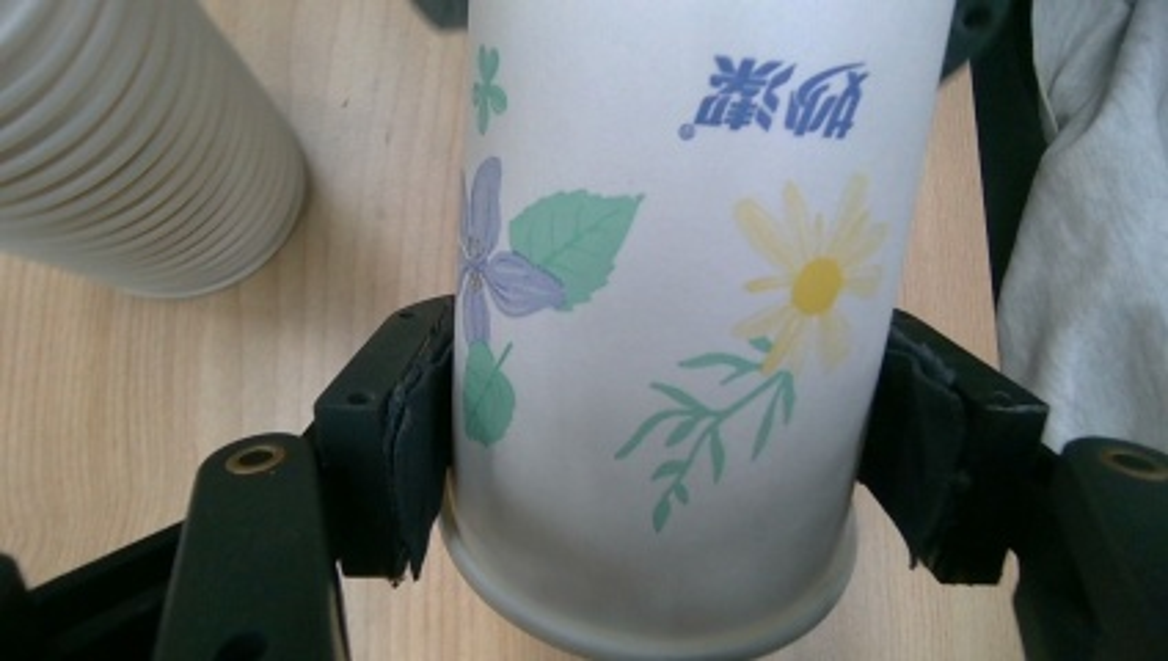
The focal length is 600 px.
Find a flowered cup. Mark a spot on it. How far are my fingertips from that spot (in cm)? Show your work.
Where the fingertips would meet: at (634, 370), depth ≈ 11.4 cm
Flowered cup: at (695, 144), depth ≈ 6.0 cm
Forward = object depth − fingertip depth = 6.0 − 11.4 = -5.4 cm
Right of the fingertips ≈ 0.2 cm
Down from the fingertips ≈ -2.6 cm
Straight-line distance = √(forward² + right² + down²) = √((-5.4)² + 0.2² + (-2.6)²) = 6.0 cm
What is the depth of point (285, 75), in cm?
18.8
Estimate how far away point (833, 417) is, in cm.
7.5
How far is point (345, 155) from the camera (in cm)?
18.7
